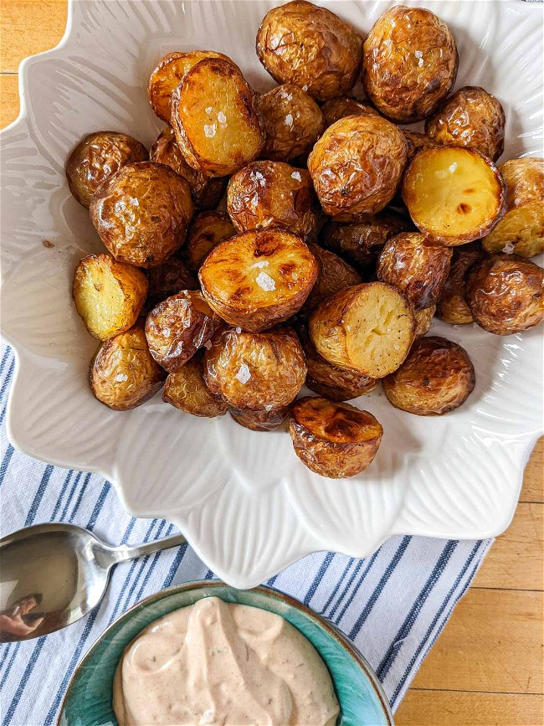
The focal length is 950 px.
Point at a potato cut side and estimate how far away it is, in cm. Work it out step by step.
Position in the image: (258, 278)
Endpoints: (203, 293), (315, 261)
Span in pixels = √((315 − 203)² + (293 − 261)²) = 116 px
Actual span ≈ 4.1 cm
Distance from the camera = focal length × actual span ÷ span in pixels = 950 × 4.1 ÷ 116 = 33.6 cm
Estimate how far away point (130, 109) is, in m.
0.375
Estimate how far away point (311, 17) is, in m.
0.353
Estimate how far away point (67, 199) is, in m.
0.368
